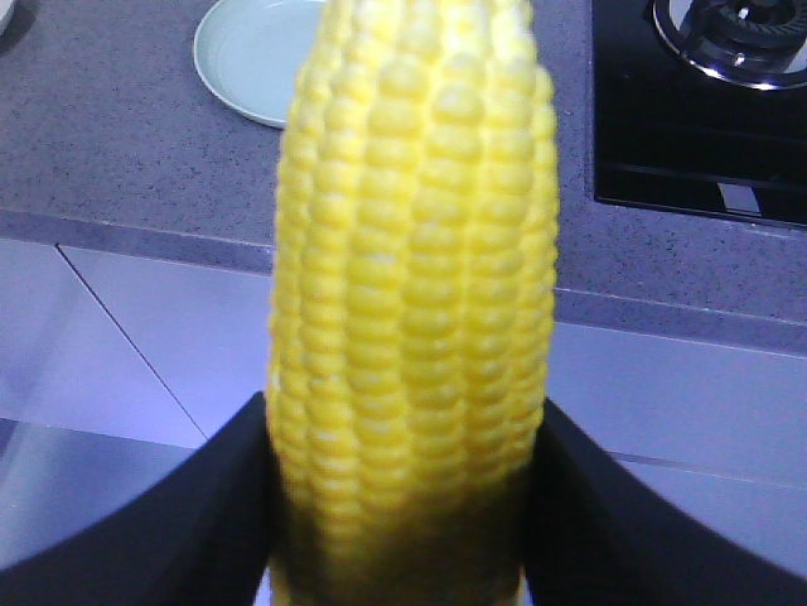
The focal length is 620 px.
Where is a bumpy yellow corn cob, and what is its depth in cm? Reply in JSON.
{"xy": [419, 186], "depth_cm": 8.4}
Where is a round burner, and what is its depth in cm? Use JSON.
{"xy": [749, 43], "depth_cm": 56.8}
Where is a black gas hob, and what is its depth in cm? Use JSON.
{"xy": [701, 81], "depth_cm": 57.3}
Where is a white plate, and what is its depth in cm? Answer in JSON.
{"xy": [254, 44], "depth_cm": 58.2}
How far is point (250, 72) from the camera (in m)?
0.563
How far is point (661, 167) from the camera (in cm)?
51.6
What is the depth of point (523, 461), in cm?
10.1
